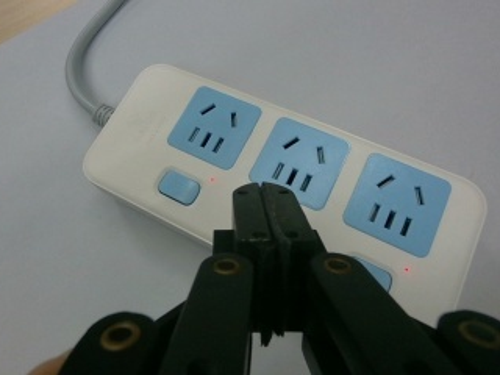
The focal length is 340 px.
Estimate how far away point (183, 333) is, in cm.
5.4
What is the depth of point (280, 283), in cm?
7.8
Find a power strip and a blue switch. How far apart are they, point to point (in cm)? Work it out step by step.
Power strip: at (194, 139), depth ~ 15.3 cm
Blue switch: at (178, 186), depth ~ 14.7 cm
Offset in the image plane ~ 2.2 cm
Depth offset = 15.3 - 14.7 = 0.6 cm
Straight-line distance = sqrt(offset in the image plane**2 + depth offset**2) = sqrt(2.2**2 + 0.6**2) = 2.3 cm
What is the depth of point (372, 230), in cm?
13.2
